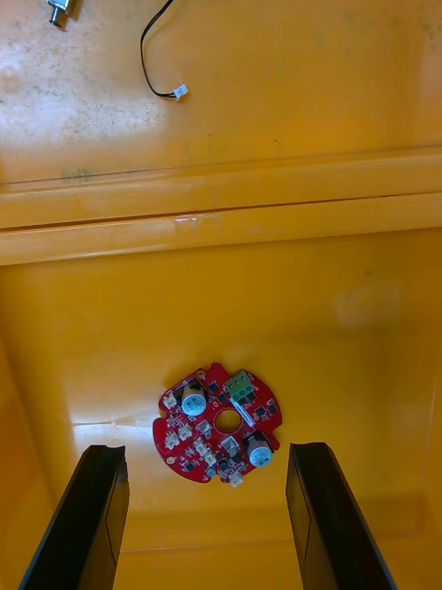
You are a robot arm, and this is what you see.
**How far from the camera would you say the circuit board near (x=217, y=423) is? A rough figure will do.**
26 centimeters

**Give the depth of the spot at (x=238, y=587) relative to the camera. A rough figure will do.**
29 centimeters

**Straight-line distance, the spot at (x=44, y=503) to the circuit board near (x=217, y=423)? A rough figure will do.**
15 centimeters

